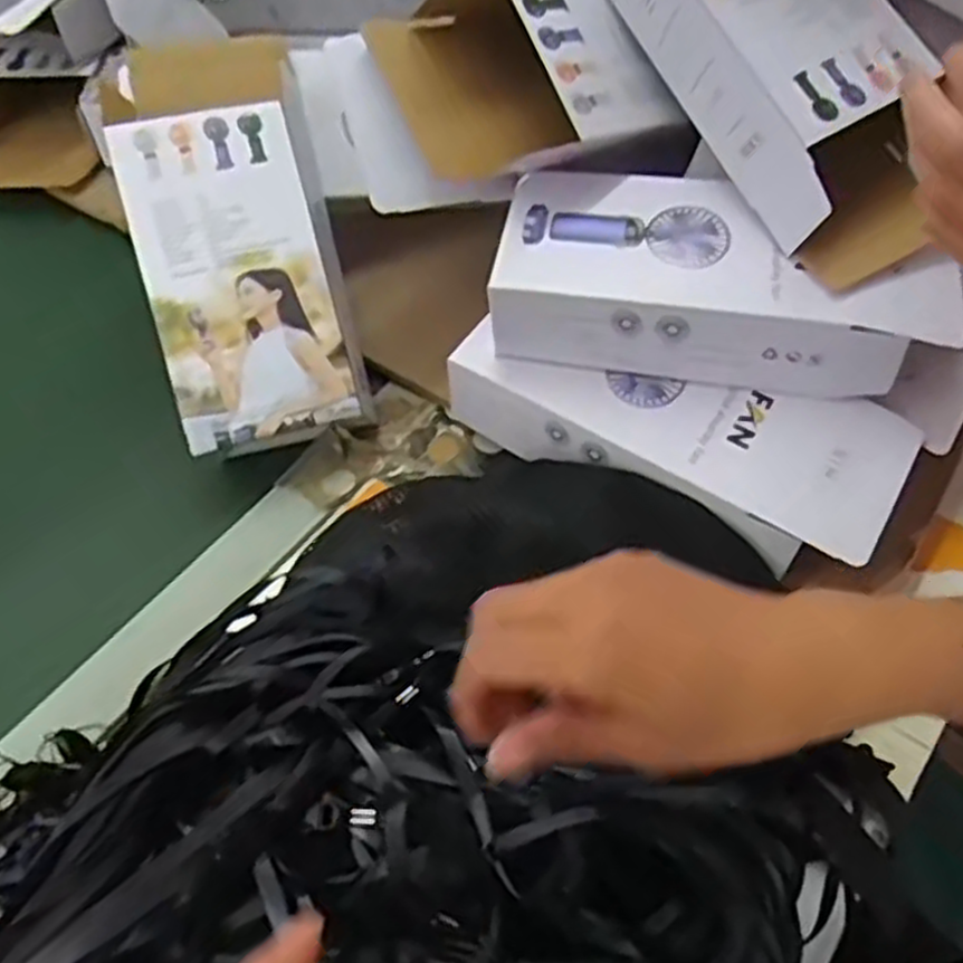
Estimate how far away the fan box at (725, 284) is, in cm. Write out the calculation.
Edges: (497, 252), (962, 317)
Real size: about 26.1 cm
Apparent size = sqrt((962 - 497)^2 + (317 - 252)^2) = 470 px
Focal length: about 870 px
Depth = focal length * real size / apparent size = 870 * 26.1 / 470 = 48.3 cm
